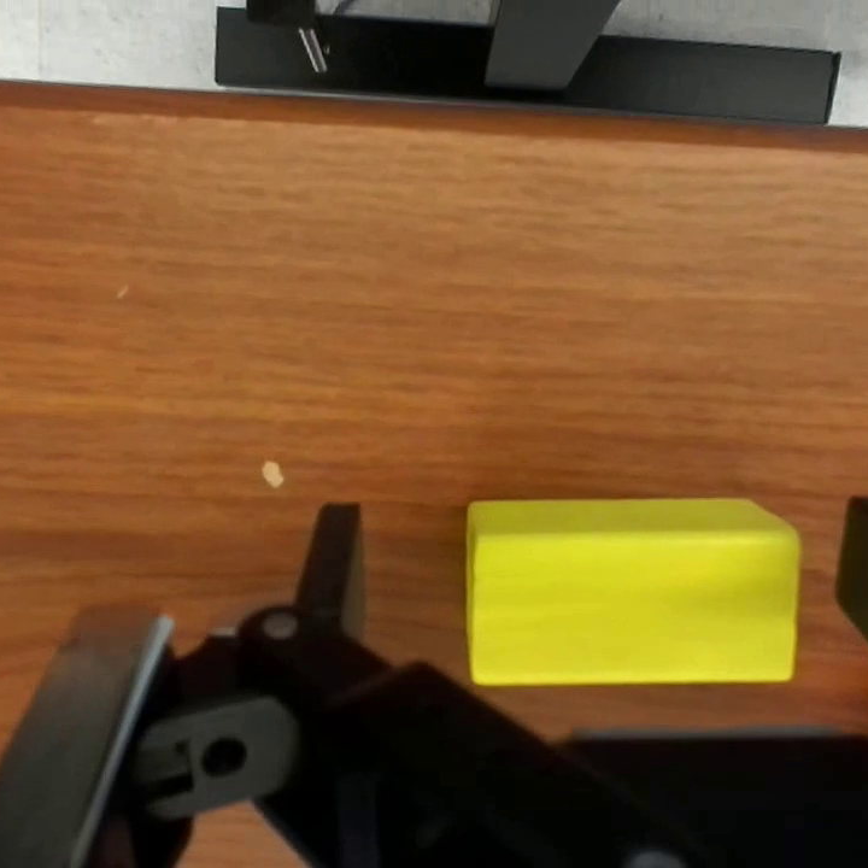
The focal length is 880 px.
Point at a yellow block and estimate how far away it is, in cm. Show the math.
Location: (631, 592)
Endpoints: (467, 593), (797, 589)
Span in the image = √((797 - 467)² + (593 - 589)²) = 330 px
Physical span ≈ 6.0 cm
Distance from the camera = focal length × physical span / span in the image = 880 × 6.0 / 330 = 16.0 cm
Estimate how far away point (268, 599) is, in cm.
19.4
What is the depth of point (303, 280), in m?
0.184
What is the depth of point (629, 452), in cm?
19.1
